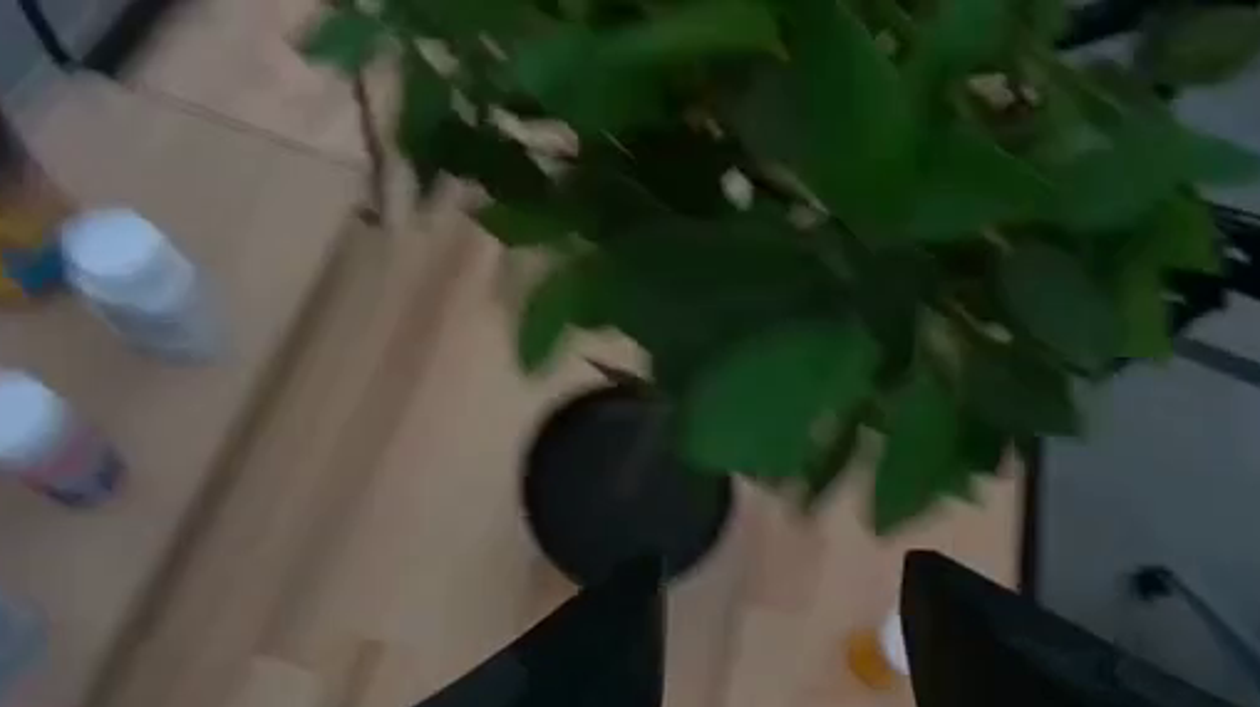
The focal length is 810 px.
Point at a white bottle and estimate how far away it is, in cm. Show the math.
Position in the image: (135, 276)
Opposite edges: (106, 322), (178, 250)
Size in pixels = sqrt((178 - 106)^2 + (322 - 250)^2) = 102 px
True size: about 5.4 cm
Distance = focal length * true size / size in pixels = 810 * 5.4 / 102 = 42.9 cm
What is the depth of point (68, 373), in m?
0.442
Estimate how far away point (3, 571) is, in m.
0.397
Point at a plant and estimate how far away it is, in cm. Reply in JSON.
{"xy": [861, 202], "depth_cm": 15.2}
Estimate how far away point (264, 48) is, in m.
0.612
